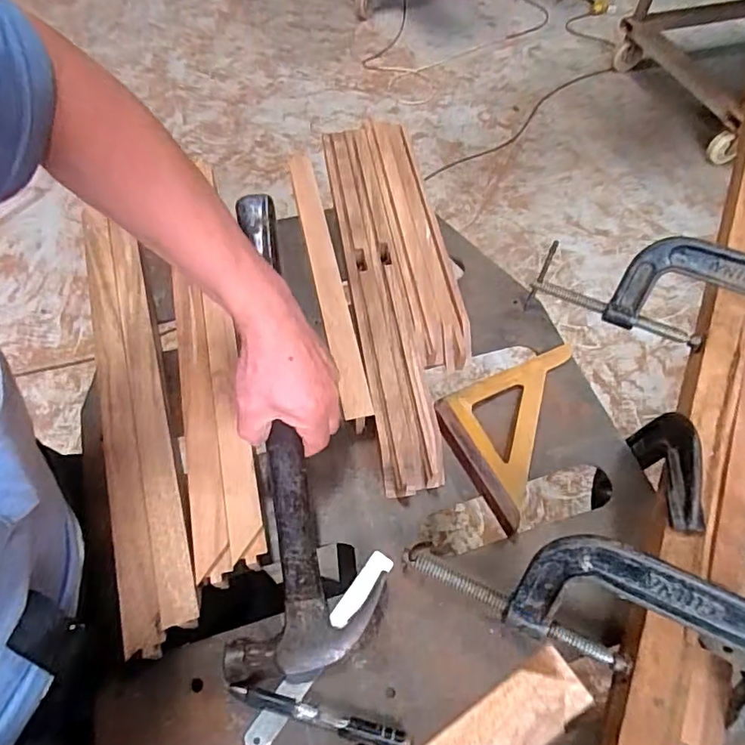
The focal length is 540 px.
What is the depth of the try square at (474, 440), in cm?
53.8
